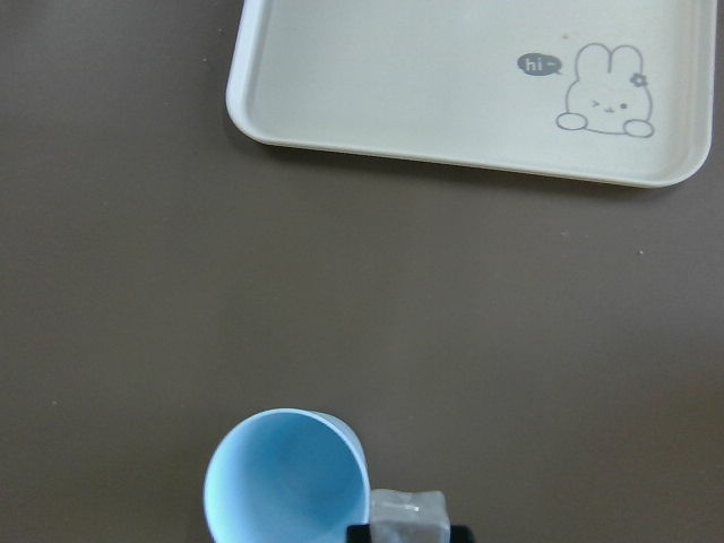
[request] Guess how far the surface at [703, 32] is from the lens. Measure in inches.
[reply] 13.1
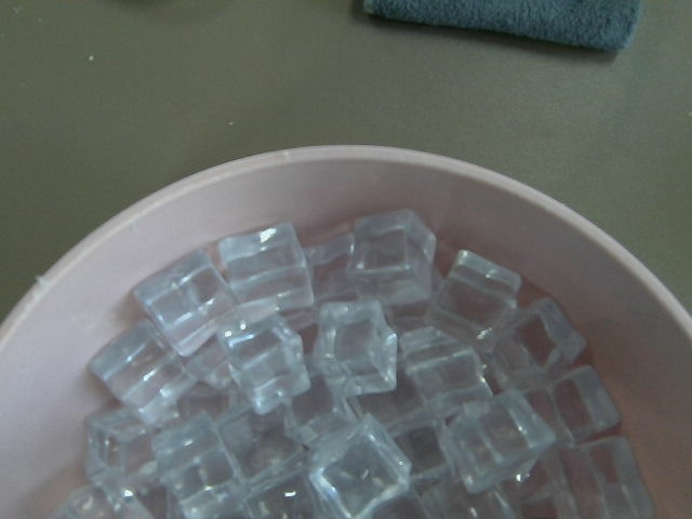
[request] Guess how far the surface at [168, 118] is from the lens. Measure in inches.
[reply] 9.1
